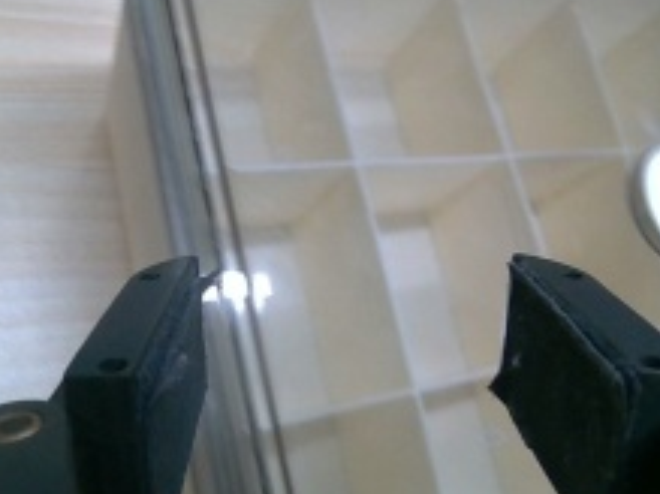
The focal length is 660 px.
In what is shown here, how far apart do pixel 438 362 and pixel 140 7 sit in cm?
15.3

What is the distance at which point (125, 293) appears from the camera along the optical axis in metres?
0.087

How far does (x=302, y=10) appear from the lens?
0.198m

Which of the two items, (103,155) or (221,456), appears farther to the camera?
(103,155)

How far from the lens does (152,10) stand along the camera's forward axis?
13.5cm

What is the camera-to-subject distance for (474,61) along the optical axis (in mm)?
217

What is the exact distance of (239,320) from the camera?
0.113 m

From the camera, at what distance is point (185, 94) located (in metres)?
0.132

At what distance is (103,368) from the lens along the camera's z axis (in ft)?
0.230

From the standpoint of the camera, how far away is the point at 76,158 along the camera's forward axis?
0.197 meters

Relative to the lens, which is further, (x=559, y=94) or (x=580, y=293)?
(x=559, y=94)

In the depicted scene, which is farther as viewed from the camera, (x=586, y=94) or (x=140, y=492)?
(x=586, y=94)

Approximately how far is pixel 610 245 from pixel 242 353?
184mm

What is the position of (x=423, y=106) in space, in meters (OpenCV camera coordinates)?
(0.033, -0.051, 0.242)

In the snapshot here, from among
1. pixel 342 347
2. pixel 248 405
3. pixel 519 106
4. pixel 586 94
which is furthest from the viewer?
pixel 519 106

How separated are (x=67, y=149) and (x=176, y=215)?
0.094 meters

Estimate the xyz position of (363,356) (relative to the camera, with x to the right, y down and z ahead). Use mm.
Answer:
(9, 32, 188)

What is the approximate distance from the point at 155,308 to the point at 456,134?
16.6 cm

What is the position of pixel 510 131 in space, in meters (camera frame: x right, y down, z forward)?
(0.076, -0.049, 0.284)

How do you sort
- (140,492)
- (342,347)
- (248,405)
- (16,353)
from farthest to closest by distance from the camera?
(342,347) → (16,353) → (248,405) → (140,492)

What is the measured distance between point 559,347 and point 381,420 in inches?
4.03

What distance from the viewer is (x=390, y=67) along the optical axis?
25.6 cm

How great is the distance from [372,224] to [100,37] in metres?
0.113
